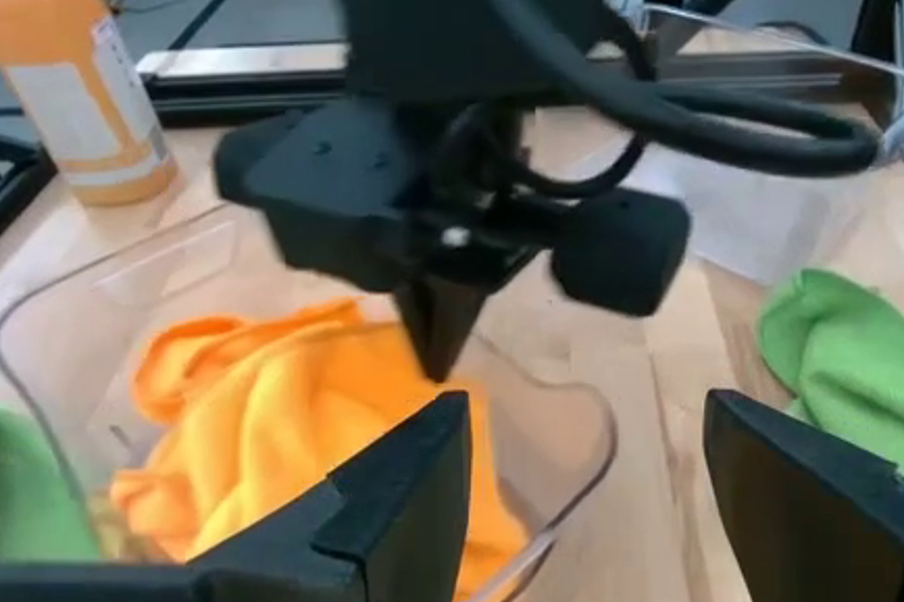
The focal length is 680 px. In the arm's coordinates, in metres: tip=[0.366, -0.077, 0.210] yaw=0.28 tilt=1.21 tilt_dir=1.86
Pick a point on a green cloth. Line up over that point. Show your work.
Green cloth: pixel (882, 392)
Going straight down, the gripper lands: below the picture
Offset right in the picture ≈ 0.160 m
Offset up in the picture ≈ 0.153 m
Picture right, in the arm's axes = (cos(yaw), sin(yaw)) = (cos(0.28), sin(0.28)) = (0.961, 0.276)
Picture up, in the arm's axes = (-sin(yaw), cos(yaw)) = (-0.276, 0.961)
Move = offset right × picture right + offset up × picture up = 0.160 × (0.961, 0.276) + 0.153 × (-0.276, 0.961) = (0.112, 0.191) m
Target = tip + move = (0.366, -0.077) + (0.112, 0.191) = (0.478, 0.114) m
Length of the move = √(0.112² + 0.191²) = 0.221 m
Already lined up (within 0.02 m)? 0.221 ≥ 0.02, so no
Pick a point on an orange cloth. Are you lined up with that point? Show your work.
Orange cloth: pixel (280, 392)
Going straight down, the gripper lands: below the picture
Offset right in the picture ≈ -0.116 m
Offset up in the picture ≈ 0.123 m
Picture right, in the arm's axes = (cos(yaw), sin(yaw)) = (cos(0.28), sin(0.28)) = (0.961, 0.276)
Picture up, in the arm's axes = (-sin(yaw), cos(yaw)) = (-0.276, 0.961)
Move = offset right × picture right + offset up × picture up = -0.116 × (0.961, 0.276) + 0.123 × (-0.276, 0.961) = (-0.145, 0.086) m
Target = tip + move = (0.366, -0.077) + (-0.145, 0.086) = (0.221, 0.009) m
Length of the move = √((-0.145)² + 0.086²) = 0.169 m
Lined up (within 0.02 m)? 0.169 ≥ 0.02, so no
